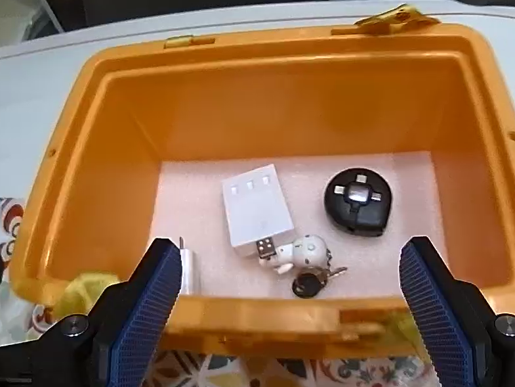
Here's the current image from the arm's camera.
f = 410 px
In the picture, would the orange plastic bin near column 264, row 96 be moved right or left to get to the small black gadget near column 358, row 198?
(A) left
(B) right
(B)
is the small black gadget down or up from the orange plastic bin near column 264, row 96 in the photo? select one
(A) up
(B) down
(B)
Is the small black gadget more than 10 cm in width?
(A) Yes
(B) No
(B)
